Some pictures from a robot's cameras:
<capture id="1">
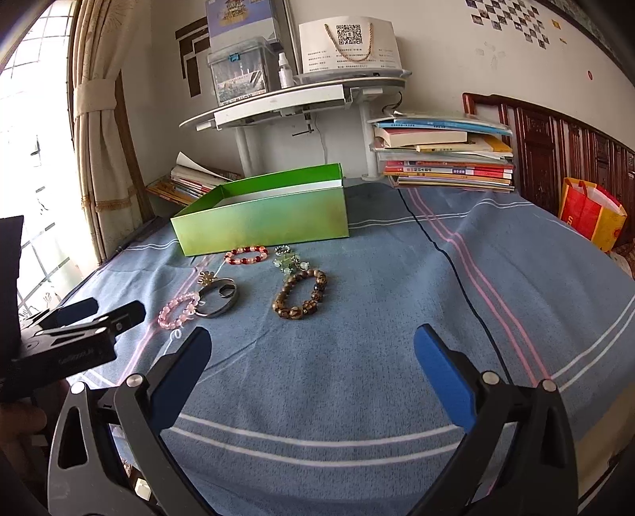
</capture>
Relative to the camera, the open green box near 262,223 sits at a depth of 33.4 cm.
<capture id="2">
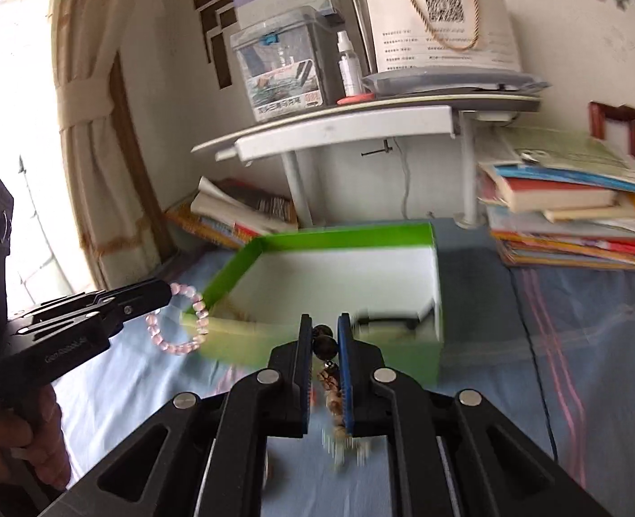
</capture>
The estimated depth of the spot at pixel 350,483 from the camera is 16.3 cm.
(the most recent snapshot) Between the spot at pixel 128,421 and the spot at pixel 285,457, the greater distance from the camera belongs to the spot at pixel 128,421.
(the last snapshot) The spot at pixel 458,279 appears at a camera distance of 34.1 cm.
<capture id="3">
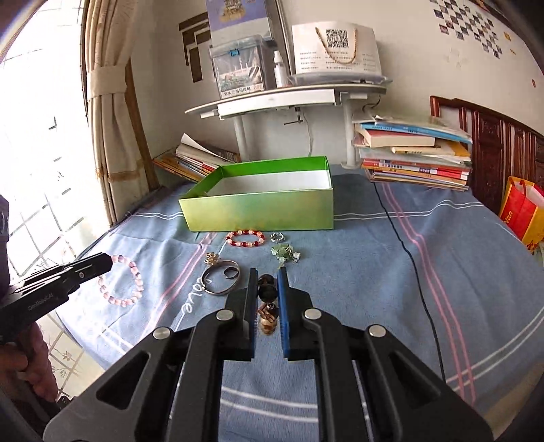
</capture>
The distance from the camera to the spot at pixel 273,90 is 36.2 cm.
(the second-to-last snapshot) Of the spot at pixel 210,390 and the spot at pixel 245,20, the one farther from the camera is the spot at pixel 245,20.
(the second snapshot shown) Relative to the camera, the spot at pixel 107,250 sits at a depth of 42.7 cm.
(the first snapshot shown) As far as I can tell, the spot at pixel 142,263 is 39.1 cm from the camera.
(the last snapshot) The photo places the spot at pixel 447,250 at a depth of 23.0 cm.
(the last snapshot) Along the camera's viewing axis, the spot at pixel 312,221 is 33.2 cm out.
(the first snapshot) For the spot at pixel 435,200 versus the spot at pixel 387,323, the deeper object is the spot at pixel 435,200.
